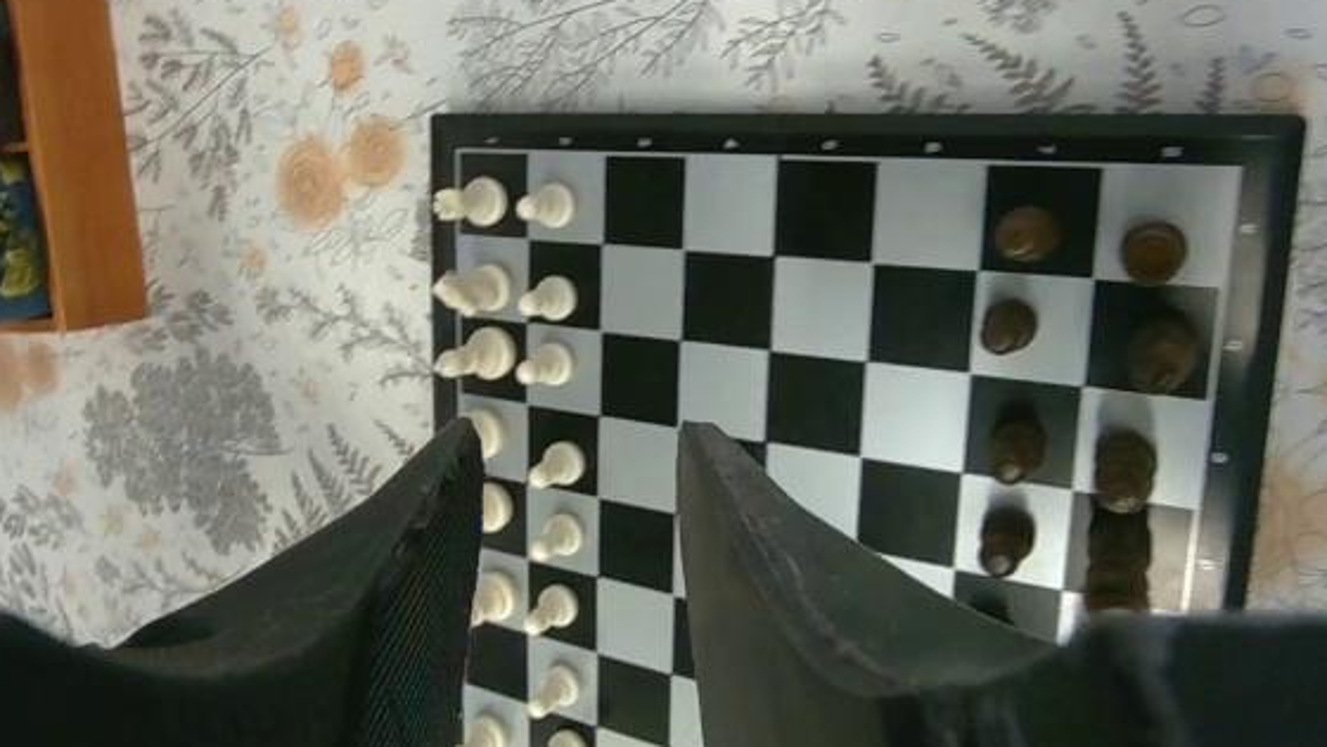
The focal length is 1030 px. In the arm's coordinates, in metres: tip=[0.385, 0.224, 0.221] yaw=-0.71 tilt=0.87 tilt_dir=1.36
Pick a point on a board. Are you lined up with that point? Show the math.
Board: at (776, 257)
Where the gripper would land if it went straight down: (904, 299)
Offset right in the picture ≈ -0.042 m
Offset up in the picture ≈ 0.012 m
Picture right, in the arm's axes = (cos(yaw), sin(yaw)) = (cos(-0.71), sin(-0.71)) = (0.758, -0.652)
Picture up, in the arm's axes = (-sin(yaw), cos(yaw)) = (0.652, 0.758)
Move = offset right × picture right + offset up × picture up = -0.042 × (0.758, -0.652) + 0.012 × (0.652, 0.758) = (-0.024, 0.036) m
New position = tip + move = (0.385, 0.224) + (-0.024, 0.036) = (0.361, 0.260) m
Length of the move = √((-0.024)² + 0.036²) = 0.043 m
Lined up (within 0.02 m)? 0.043 ≥ 0.02, so no
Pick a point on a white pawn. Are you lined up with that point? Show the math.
White pawn: at (546, 209)
Where the gripper would land if it went straight down: (904, 299)
Offset right in the picture ≈ -0.119 m
Offset up in the picture ≈ 0.027 m
Picture right, in the arm's axes = (cos(yaw), sin(yaw)) = (cos(-0.71), sin(-0.71)) = (0.758, -0.652)
Picture up, in the arm's axes = (-sin(yaw), cos(yaw)) = (0.652, 0.758)
Move = offset right × picture right + offset up × picture up = -0.119 × (0.758, -0.652) + 0.027 × (0.652, 0.758) = (-0.073, 0.098) m
New position = tip + move = (0.385, 0.224) + (-0.073, 0.098) = (0.312, 0.322) m
Length of the move = √((-0.073)² + 0.098²) = 0.122 m
Lined up (within 0.02 m)? 0.122 ≥ 0.02, so no
